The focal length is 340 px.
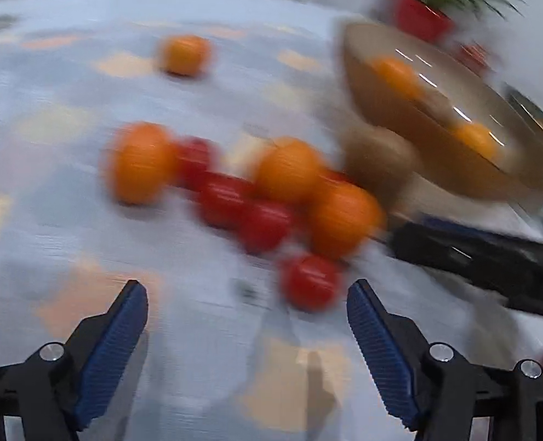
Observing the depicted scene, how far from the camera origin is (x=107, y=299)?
0.136m

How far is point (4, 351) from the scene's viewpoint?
0.332ft

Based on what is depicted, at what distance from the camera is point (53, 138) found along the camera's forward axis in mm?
177

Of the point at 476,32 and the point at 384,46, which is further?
the point at 476,32

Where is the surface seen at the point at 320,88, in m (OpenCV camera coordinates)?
(0.051, -0.133, 0.325)

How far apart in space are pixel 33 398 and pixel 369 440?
0.142 metres

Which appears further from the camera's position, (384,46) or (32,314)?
(384,46)

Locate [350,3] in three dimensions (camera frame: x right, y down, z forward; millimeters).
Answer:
(223, -575, 758)

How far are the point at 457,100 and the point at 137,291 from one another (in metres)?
0.428

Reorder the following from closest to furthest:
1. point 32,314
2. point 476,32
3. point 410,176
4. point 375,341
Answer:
1. point 375,341
2. point 32,314
3. point 410,176
4. point 476,32

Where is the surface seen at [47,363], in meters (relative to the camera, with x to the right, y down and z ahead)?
(-0.052, 0.035, 0.062)

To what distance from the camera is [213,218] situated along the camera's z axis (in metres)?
0.171

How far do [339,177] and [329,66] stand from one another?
0.769 feet

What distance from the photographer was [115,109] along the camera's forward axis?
0.692 ft

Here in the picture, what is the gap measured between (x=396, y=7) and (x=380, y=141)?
0.718m

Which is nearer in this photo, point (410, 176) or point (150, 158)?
point (150, 158)

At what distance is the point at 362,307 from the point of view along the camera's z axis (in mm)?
103

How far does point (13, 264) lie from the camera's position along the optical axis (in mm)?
125

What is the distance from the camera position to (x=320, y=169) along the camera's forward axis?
7.30 inches

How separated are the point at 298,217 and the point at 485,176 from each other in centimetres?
13.8

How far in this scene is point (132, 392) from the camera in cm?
11.5

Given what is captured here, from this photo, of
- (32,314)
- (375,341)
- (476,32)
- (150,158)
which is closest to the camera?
(375,341)

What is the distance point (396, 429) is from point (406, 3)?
838mm
